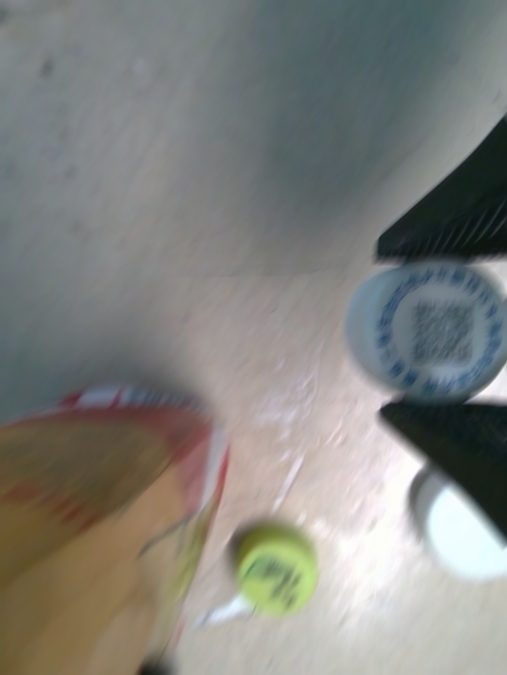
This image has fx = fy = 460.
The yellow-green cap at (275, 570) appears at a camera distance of 16.5 centimetres.
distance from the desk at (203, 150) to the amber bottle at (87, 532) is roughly 13.8 centimetres
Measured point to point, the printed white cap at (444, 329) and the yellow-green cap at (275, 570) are 11.9 centimetres apart.
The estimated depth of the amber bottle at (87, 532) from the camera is 6.8 centimetres.
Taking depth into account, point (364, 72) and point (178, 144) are 7.1 centimetres apart.
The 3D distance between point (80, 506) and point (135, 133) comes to 13.8 centimetres.
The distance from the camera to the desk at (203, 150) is 16.5 centimetres.
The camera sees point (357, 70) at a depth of 16.1 centimetres.
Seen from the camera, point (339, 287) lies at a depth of 16.6 centimetres.
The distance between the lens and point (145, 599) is 7.3 centimetres.
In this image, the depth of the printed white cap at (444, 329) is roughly 8.8 centimetres.
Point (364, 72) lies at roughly 16.1 centimetres from the camera.
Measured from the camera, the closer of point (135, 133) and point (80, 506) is point (80, 506).
